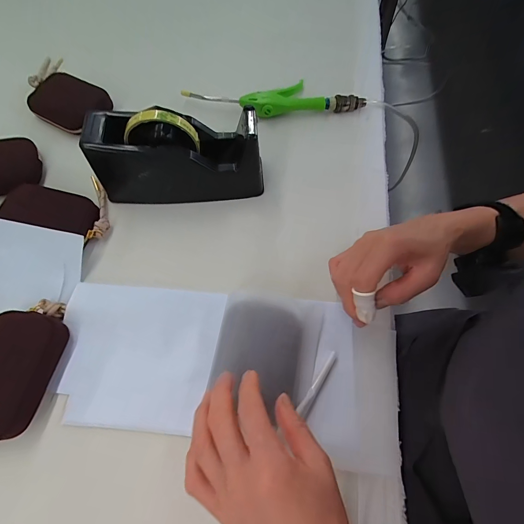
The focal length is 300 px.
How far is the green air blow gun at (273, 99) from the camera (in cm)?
45.8
